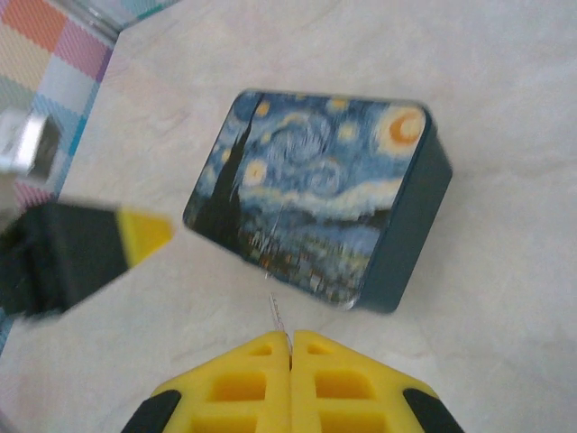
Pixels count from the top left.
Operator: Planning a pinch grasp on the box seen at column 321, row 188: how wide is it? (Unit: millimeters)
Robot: roughly 127 mm
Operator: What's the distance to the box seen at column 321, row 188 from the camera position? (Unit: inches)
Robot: roughly 8.9 in
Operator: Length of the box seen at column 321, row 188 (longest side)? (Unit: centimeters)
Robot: roughly 18.3 cm
